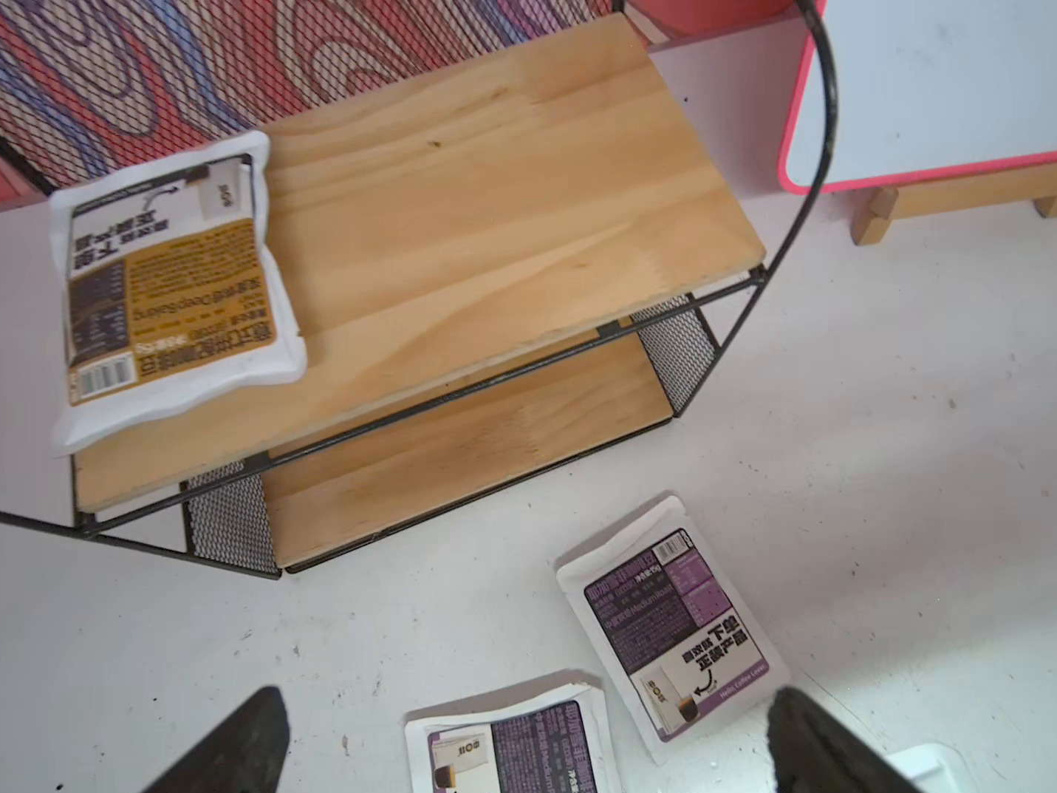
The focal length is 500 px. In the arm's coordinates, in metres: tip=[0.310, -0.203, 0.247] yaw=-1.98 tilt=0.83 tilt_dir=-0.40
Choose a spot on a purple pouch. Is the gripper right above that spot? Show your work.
Purple pouch: at (518, 791)
Spot straight below the gripper: (529, 663)
Gap right in the image ~ -0.006 m
Gap up in the image ~ -0.064 m
Image right, in the arm's axes = (cos(yaw), sin(yaw)) = (cos(-1.98), sin(-1.98)) = (-0.398, -0.917)
Image up, in the arm's axes = (-sin(yaw), cos(yaw)) = (0.917, -0.398)
Move = gap right * image right + gap up * image up = -0.006 * (-0.398, -0.917) + (-0.064) * (0.917, -0.398) = (-0.056, 0.031) m
New position = tip + move = (0.310, -0.203) + (-0.056, 0.031) = (0.254, -0.172) m
Distance to move = sqrt((-0.056)**2 + 0.031**2) = 0.064 m
Lined up (within 0.02 m)? 0.064 >= 0.02, so no
